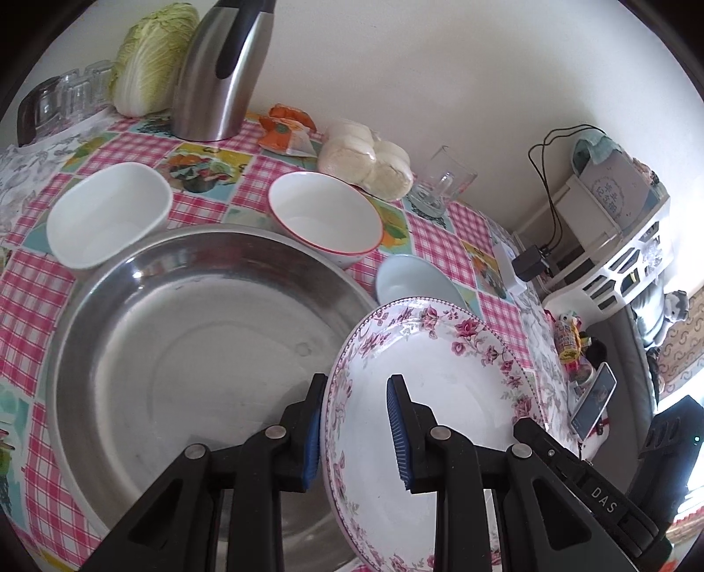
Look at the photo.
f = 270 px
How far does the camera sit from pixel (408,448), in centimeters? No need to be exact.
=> about 8 cm
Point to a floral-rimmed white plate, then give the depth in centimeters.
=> (440,396), 17 cm
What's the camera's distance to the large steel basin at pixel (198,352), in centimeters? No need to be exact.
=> about 15 cm
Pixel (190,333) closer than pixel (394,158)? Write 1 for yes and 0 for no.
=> 1
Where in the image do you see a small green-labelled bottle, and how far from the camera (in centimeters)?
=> no small green-labelled bottle visible
